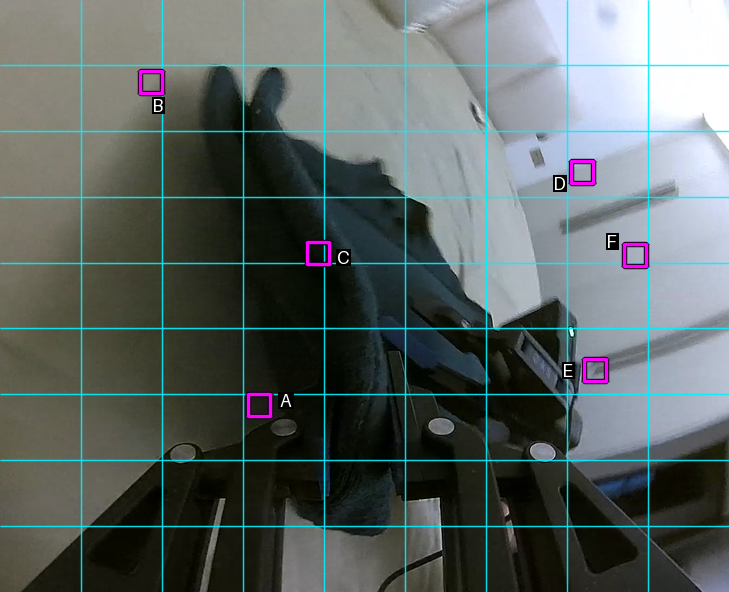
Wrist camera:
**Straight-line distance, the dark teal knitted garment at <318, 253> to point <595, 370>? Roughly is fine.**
226 centimetres.

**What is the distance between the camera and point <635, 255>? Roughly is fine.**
170 centimetres.

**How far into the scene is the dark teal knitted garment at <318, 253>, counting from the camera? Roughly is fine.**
12 centimetres.

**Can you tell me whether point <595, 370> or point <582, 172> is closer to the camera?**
Point <595, 370>.

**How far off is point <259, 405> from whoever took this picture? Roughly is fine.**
18 centimetres.

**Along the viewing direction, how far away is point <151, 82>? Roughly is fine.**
16 centimetres.

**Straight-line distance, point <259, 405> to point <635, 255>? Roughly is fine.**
245 centimetres.

